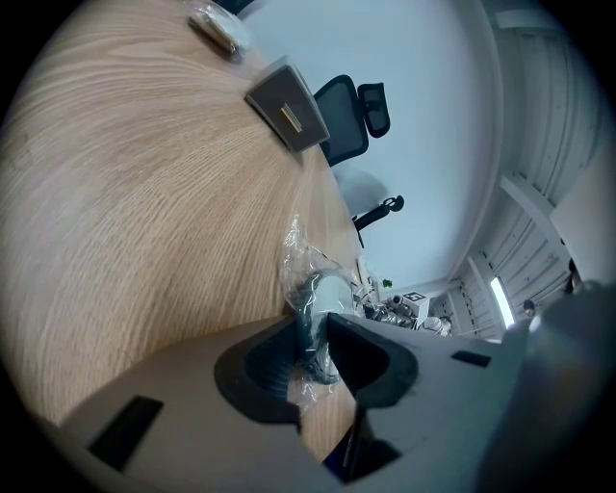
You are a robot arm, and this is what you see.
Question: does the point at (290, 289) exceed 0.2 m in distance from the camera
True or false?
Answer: False.

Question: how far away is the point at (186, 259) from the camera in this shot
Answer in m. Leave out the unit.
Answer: 0.057

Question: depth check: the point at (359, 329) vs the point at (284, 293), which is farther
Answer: point at (284, 293)

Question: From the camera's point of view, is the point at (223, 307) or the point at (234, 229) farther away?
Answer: point at (234, 229)

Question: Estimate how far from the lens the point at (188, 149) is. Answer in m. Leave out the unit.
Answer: 0.063

